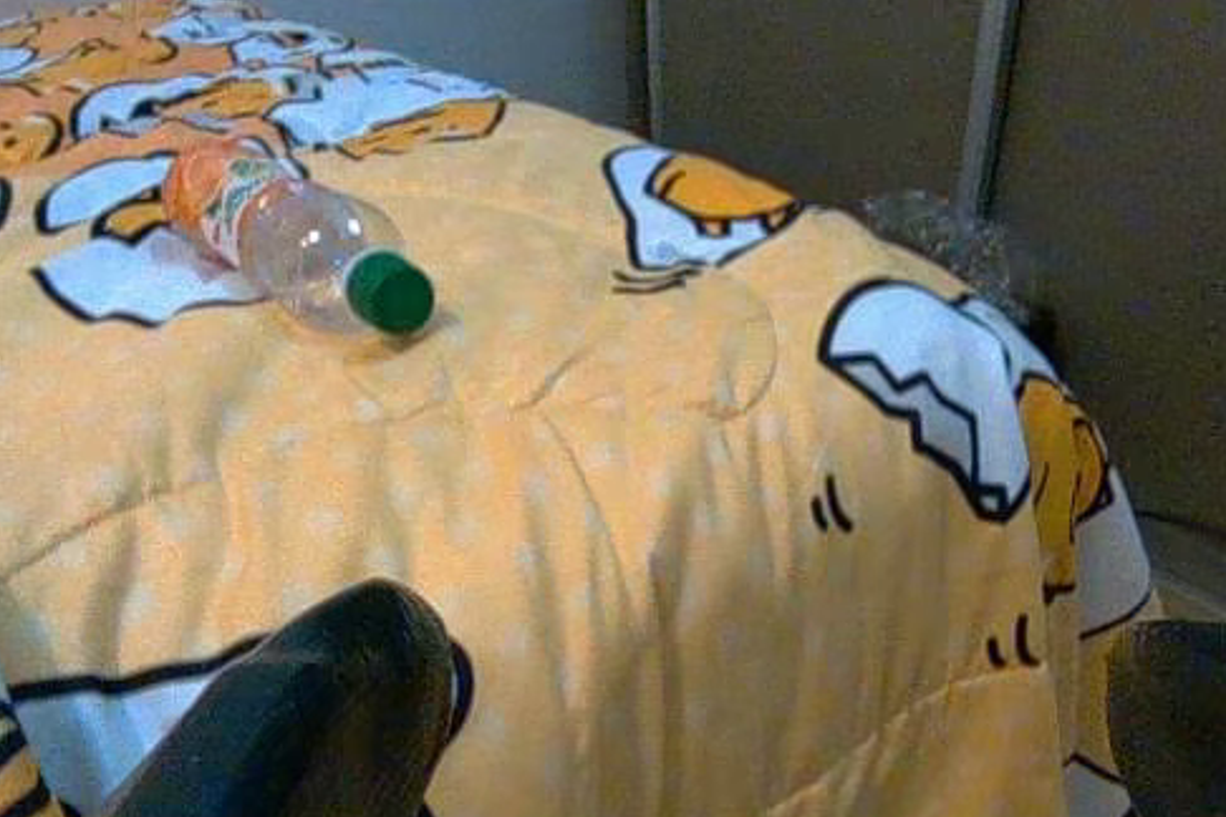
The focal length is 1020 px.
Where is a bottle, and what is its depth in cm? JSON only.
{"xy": [298, 233], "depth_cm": 42.1}
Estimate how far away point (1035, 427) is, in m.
0.477
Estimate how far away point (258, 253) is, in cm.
42.5
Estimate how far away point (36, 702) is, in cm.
26.9
